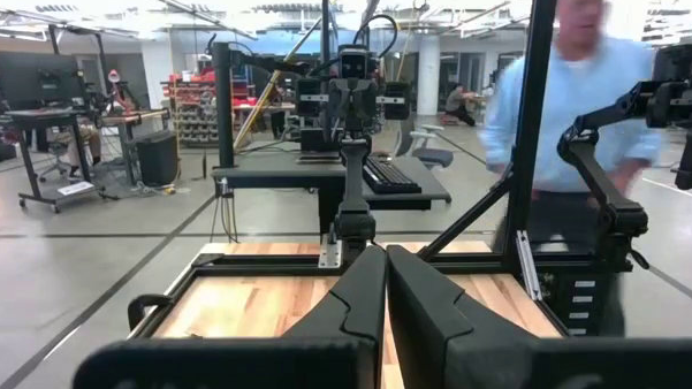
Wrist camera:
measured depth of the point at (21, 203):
329 cm
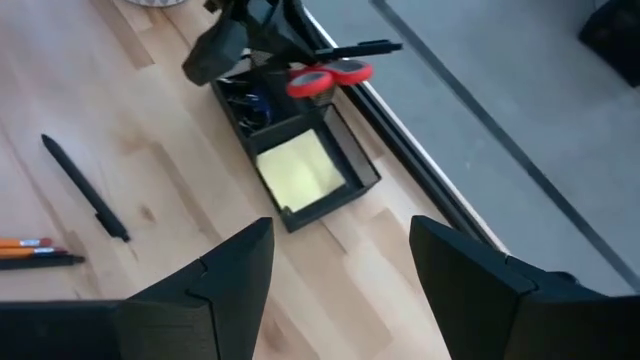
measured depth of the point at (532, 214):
142 cm
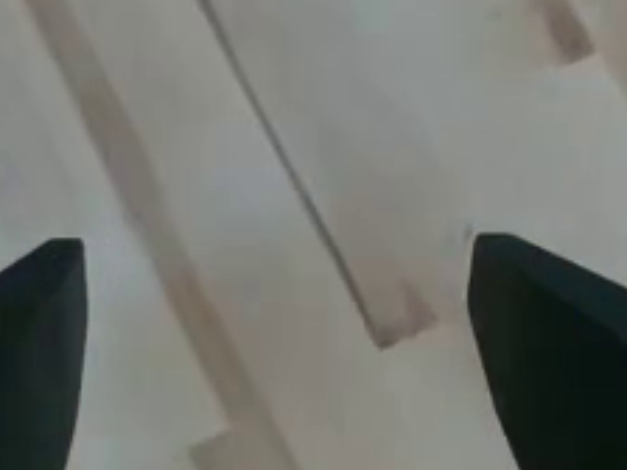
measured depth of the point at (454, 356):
24 cm
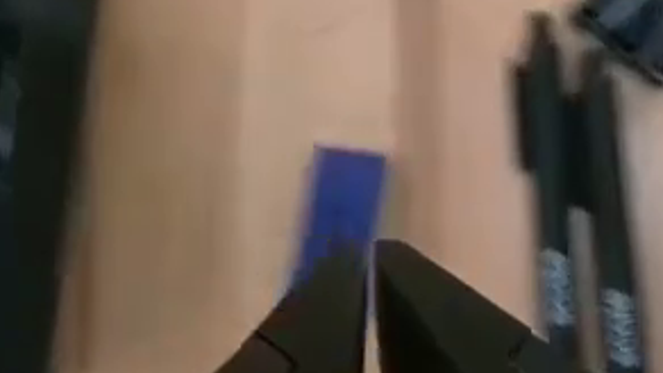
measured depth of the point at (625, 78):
20 cm
